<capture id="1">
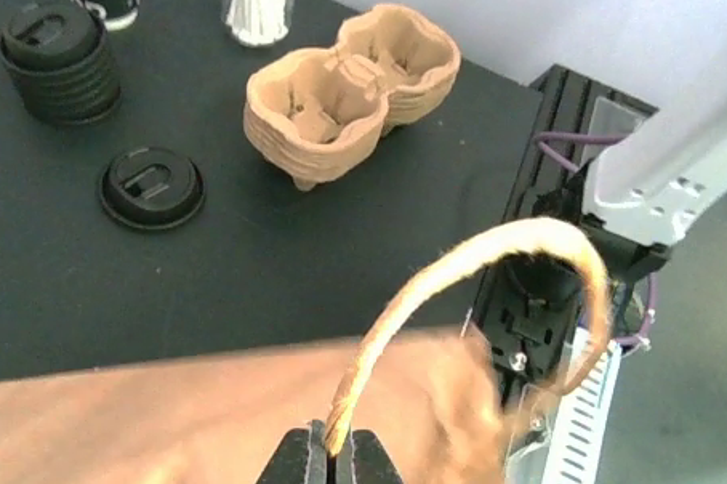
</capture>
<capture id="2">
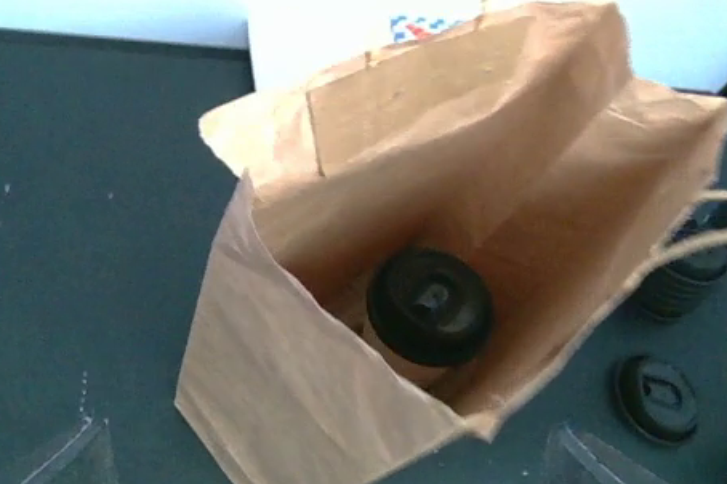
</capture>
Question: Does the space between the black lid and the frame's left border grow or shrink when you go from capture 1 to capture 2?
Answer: grow

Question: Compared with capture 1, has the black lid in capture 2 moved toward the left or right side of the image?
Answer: right

